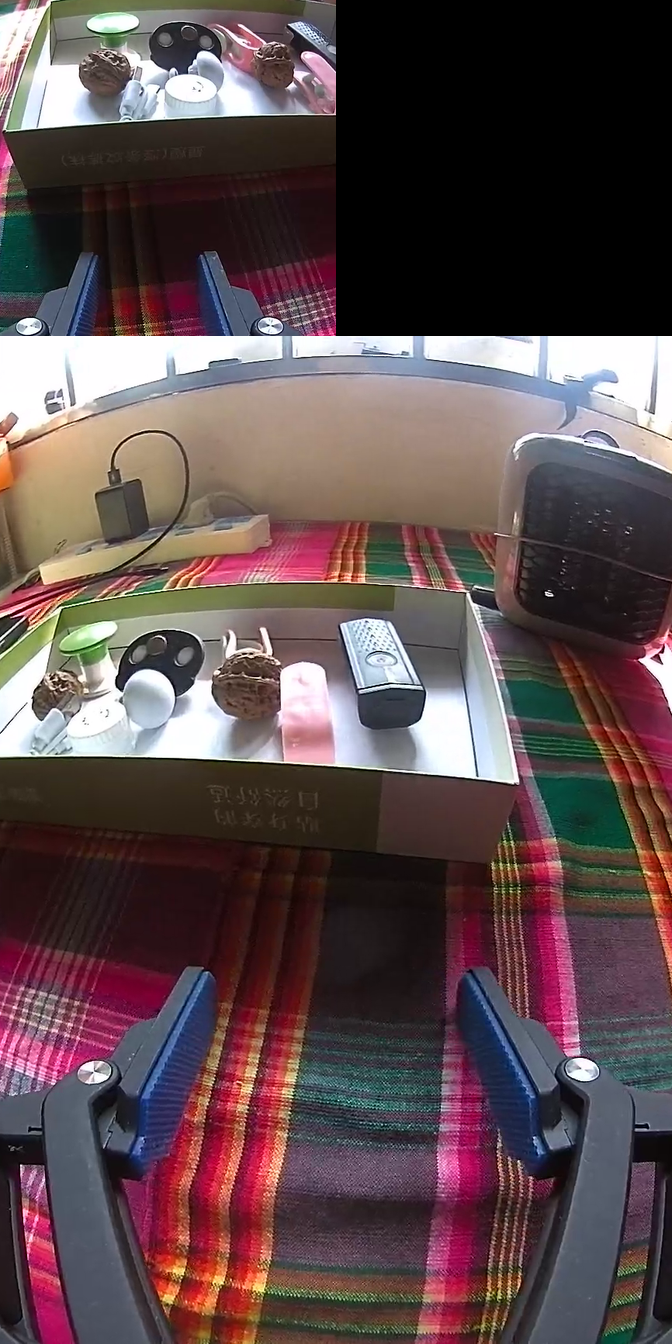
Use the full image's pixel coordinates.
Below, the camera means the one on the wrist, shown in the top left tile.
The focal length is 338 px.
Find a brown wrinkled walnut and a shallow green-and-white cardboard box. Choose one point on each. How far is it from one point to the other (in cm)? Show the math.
Brown wrinkled walnut: pixel (105, 71), depth ≈ 17.6 cm
Shallow green-and-white cardboard box: pixel (225, 143), depth ≈ 13.8 cm
Offset in the image plane ≈ 7.0 cm
Depth offset = 17.6 − 13.8 = 3.8 cm
Straight-line distance = √(offset in the image plane² + depth offset²) = √(7.0² + 3.8²) = 8.0 cm
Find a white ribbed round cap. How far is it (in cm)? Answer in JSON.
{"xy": [190, 95], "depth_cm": 16.2}
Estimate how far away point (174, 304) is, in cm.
11.8
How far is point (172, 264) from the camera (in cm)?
12.9
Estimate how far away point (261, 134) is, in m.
0.14
